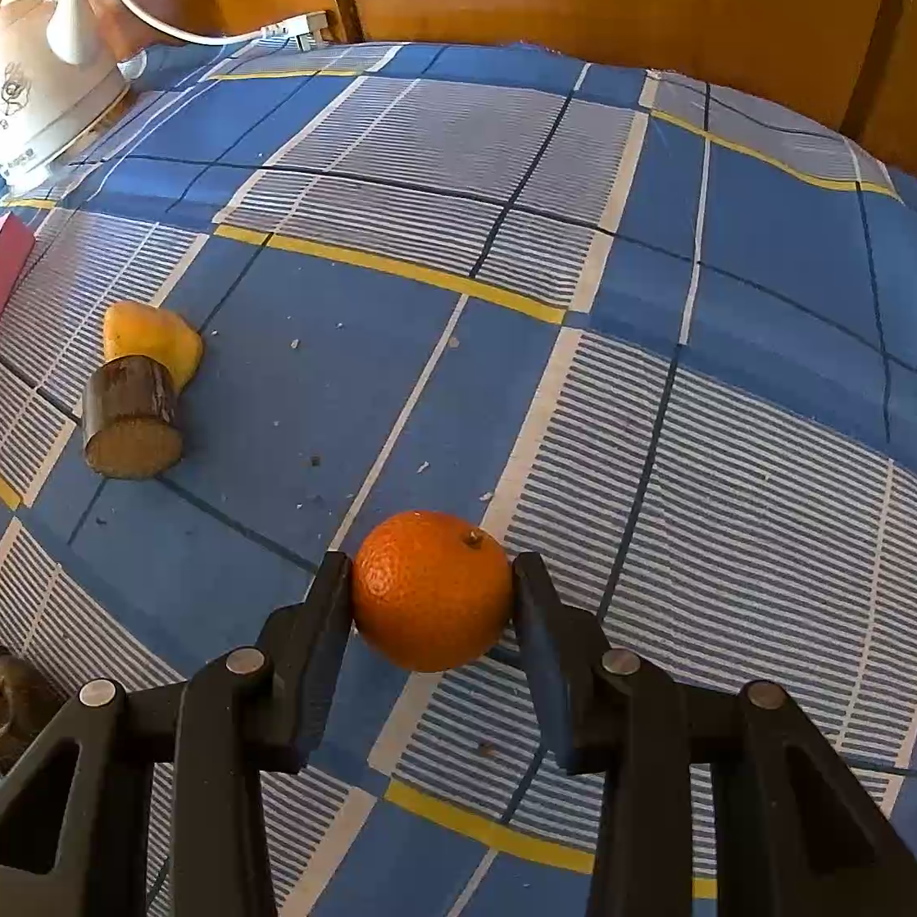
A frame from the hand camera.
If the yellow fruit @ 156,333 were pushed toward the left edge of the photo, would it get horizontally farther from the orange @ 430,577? yes
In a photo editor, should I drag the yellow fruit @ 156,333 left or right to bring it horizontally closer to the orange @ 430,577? right
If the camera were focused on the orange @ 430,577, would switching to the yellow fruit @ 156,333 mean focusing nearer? no
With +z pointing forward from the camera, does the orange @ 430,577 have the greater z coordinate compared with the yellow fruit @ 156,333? no
